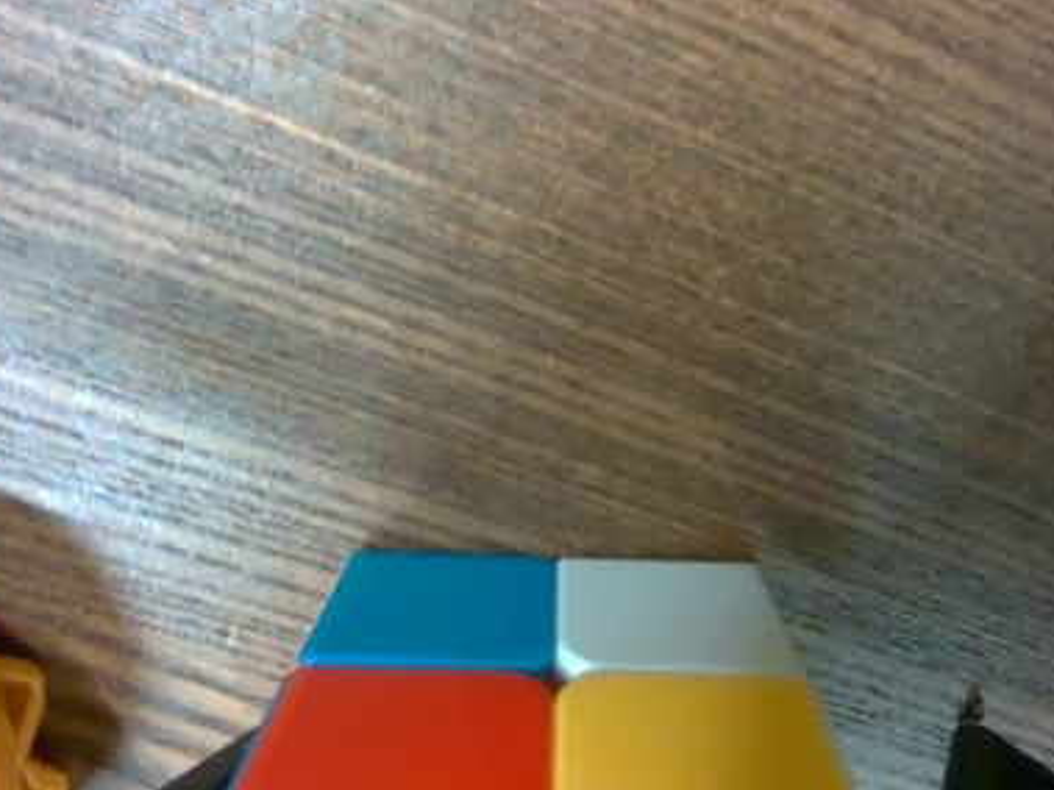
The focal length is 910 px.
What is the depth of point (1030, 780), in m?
0.082
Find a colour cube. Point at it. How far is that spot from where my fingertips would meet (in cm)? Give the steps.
Where the fingertips would meet: pixel (621, 770), depth ≈ 9.5 cm
Colour cube: pixel (546, 777), depth ≈ 7.1 cm
Forward = object depth − fingertip depth = 7.1 − 9.5 = -2.4 cm
Right of the fingertips ≈ -0.6 cm
Down from the fingertips ≈ -0.8 cm
Straight-line distance = √(forward² + right² + down²) = √((-2.4)² + (-0.6)² + (-0.8)²) = 2.6 cm
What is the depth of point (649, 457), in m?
0.104
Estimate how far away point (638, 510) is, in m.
0.106
